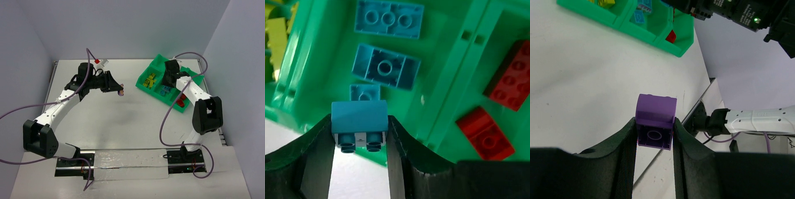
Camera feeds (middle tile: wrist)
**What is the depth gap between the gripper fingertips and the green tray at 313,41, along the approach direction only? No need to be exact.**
Around 6 cm forward.

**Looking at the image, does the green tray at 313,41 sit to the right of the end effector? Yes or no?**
No

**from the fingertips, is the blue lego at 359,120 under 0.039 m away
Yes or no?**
Yes

